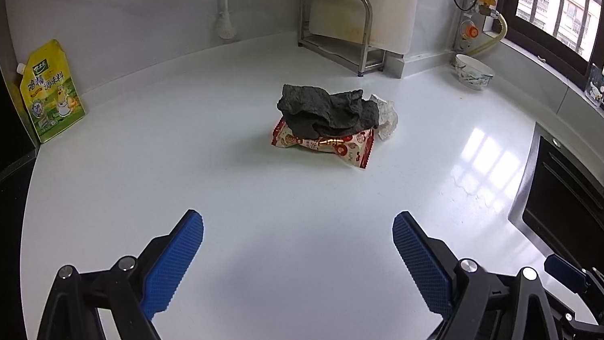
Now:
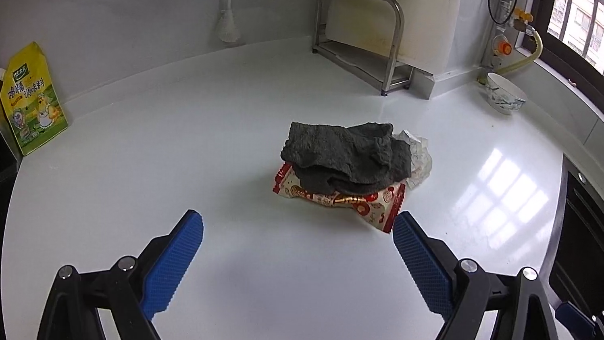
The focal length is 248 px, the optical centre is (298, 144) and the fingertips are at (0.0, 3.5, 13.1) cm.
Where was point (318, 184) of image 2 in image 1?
[306, 129]
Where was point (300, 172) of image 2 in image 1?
[291, 121]
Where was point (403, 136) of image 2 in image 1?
[372, 98]
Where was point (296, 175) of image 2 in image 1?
[289, 126]
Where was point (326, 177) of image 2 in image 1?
[311, 123]
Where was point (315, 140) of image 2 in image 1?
[301, 95]
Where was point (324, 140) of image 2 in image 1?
[308, 95]
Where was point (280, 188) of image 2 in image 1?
[277, 140]
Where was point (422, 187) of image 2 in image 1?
[392, 140]
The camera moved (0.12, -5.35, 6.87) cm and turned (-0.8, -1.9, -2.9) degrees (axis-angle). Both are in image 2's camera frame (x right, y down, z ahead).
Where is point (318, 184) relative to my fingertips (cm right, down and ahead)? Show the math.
Same point in image 1: (306, 129)
Lens distortion: small
Without the rotation = (306, 129) rotated by (0.8, 1.9, 2.9) degrees = (315, 126)
Parallax in y = 126 - 184 = -58 px
Pixels from centre = 126 - 144 = -18 px
Depth = (focal length · move down - pixels from centre · move ahead) / parallax = (248 · (-5.35) - (-18) · 6.87) / (-58) = (-1326.8 - (-123.66)) / (-58) = -1203.14 / (-58) = 20.7 cm
Right of the camera = (x - centre x) · depth / focal length = (318 - 298) · 20.7 / 248 = 1.7 cm
Down from the camera = (y - centre y) · depth / focal length = (184 - 144) · 20.7 / 248 = 3.3 cm
Offset = (right, down, depth) - fingertips = (1.7, 3.3, 20.7) - (0.0, 3.5, 13.1) = (1.7, -0.2, 7.6) cm
If I closed now, would that point be between the fingertips? no
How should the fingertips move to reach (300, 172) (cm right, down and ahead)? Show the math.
Same point in image 1: (291, 121)
Lens distortion: small
Without the rotation = (291, 121) rotated by (0.8, 1.9, 2.9) degrees = (300, 117)
Parallax in y = 117 - 172 = -55 px
Pixels from centre = 117 - 144 = -27 px
Depth = (focal length · move down - pixels from centre · move ahead) / parallax = (248 · (-5.35) - (-27) · 6.87) / (-55) = (-1326.8 - (-185.49)) / (-55) = -1141.31 / (-55) = 20.8 cm
Right of the camera = (x - centre x) · depth / focal length = (300 - 298) · 20.8 / 248 = 0.2 cm
Down from the camera = (y - centre y) · depth / focal length = (172 - 144) · 20.8 / 248 = 2.3 cm
Offset = (right, down, depth) - fingertips = (0.2, 2.3, 20.8) - (0.0, 3.5, 13.1) = (0.2, -1.2, 7.7) cm
If I closed now, would that point be between the fingertips? no
